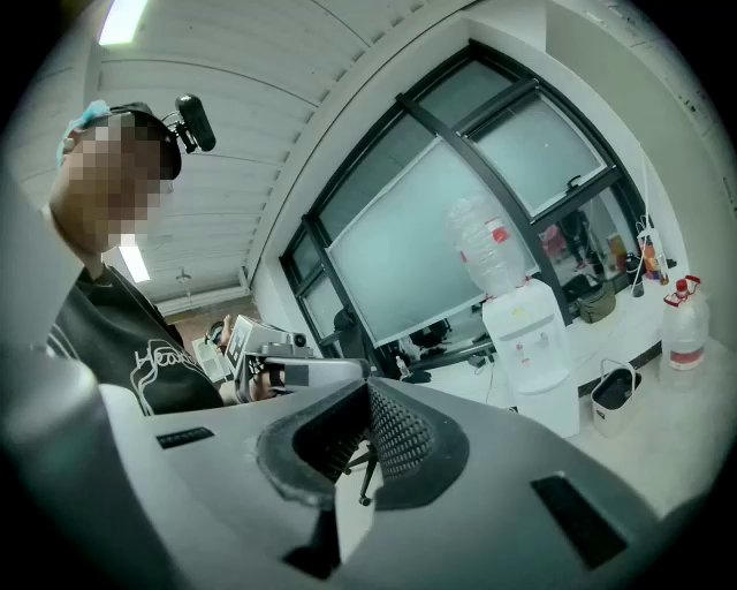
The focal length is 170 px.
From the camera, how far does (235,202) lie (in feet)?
5.46

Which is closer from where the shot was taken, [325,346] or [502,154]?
[502,154]

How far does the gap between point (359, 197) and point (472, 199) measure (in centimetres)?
139.4

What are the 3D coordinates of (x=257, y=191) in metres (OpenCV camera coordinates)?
(-1.344, -1.217, 1.737)

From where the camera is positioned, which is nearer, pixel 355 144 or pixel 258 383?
pixel 258 383

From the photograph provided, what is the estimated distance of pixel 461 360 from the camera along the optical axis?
50.90 inches

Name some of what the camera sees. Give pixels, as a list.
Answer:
- dispenser (536,345)

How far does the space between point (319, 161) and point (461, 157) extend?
135.1cm

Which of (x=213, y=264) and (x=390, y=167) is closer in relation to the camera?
(x=390, y=167)

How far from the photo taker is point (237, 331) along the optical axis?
19.0cm

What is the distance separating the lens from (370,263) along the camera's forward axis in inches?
68.78

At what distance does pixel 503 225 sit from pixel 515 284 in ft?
0.83

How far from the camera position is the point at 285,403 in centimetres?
6.8

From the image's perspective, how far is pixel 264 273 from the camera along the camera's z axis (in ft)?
8.67

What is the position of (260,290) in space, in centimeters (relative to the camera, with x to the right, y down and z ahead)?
(-193.0, -0.5, 285.2)

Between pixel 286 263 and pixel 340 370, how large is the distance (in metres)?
3.04

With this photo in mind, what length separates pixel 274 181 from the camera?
1747 mm

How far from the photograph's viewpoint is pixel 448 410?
0.06m
